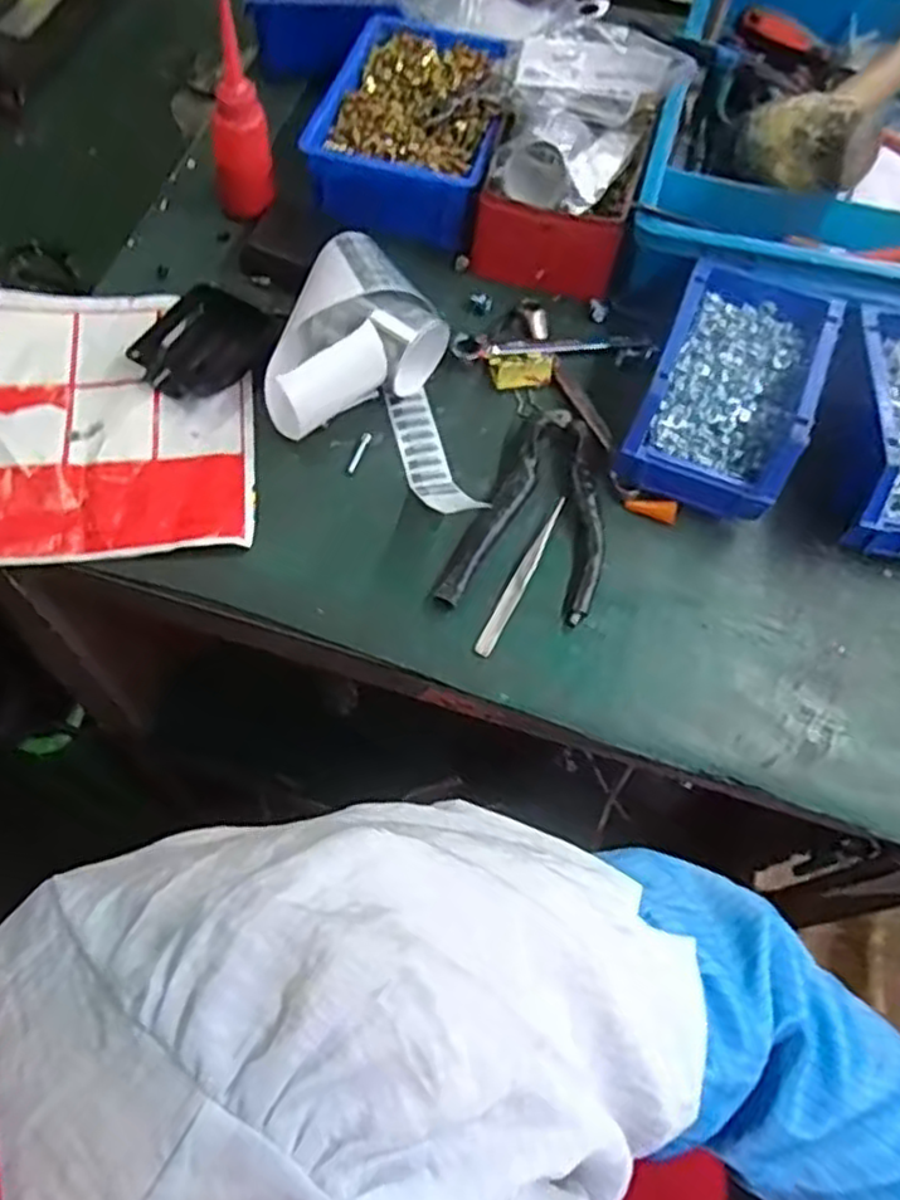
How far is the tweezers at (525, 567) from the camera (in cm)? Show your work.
Edge pixels: (564, 497), (479, 655)
Real span parallel to the image plane ~ 11.8 cm
Span in the image = sqrt((564 - 479)**2 + (655 - 497)**2) = 179 px
Focal length ~ 830 px
Depth = focal length * real span / span in the image = 830 * 11.8 / 179 = 54.7 cm
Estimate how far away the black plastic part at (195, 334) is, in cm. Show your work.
Edge pixels: (157, 391), (249, 303)
Real span parallel to the image plane ~ 9.9 cm
Span in the image = sqrt((249 - 157)**2 + (391 - 303)**2) = 127 px
Depth = focal length * real span / span in the image = 830 * 9.9 / 127 = 64.7 cm
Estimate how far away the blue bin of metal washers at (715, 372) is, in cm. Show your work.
Edge pixels: (777, 278), (686, 506)
Real span parallel to the image plane ~ 16.9 cm
Span in the image = sqrt((777 - 686)**2 + (506 - 278)**2) = 245 px
Depth = focal length * real span / span in the image = 830 * 16.9 / 245 = 57.3 cm
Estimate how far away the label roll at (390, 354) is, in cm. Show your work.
Edge pixels: (263, 395), (487, 504)
Real span parallel to the image plane ~ 17.9 cm
Span in the image = sqrt((487 - 263)**2 + (504 - 395)**2) = 249 px
Depth = focal length * real span / span in the image = 830 * 17.9 / 249 = 59.7 cm
